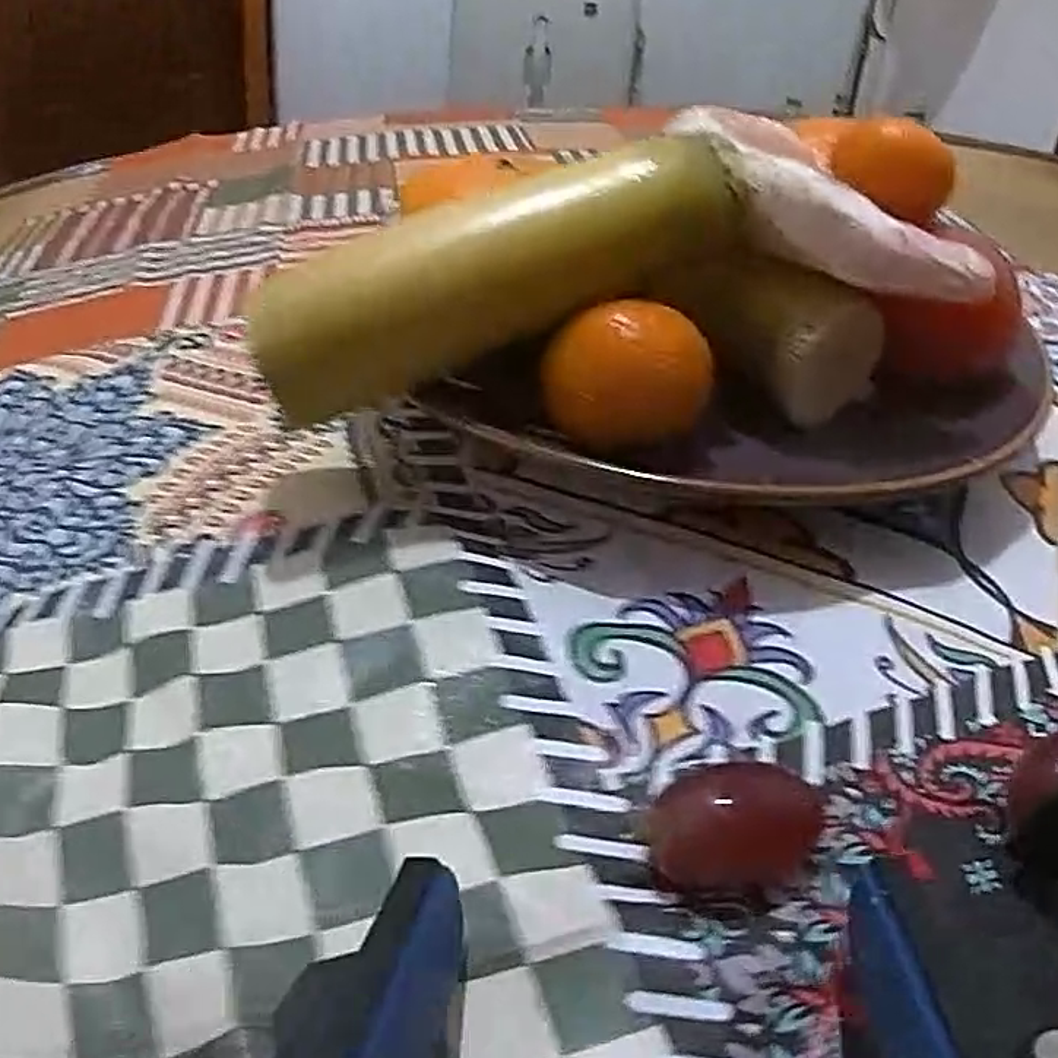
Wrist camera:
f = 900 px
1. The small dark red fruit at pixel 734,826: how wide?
1.9 cm.
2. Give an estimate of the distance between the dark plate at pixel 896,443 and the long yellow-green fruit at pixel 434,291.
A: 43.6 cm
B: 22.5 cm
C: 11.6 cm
C
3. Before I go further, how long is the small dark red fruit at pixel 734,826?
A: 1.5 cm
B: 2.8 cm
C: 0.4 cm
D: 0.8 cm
B
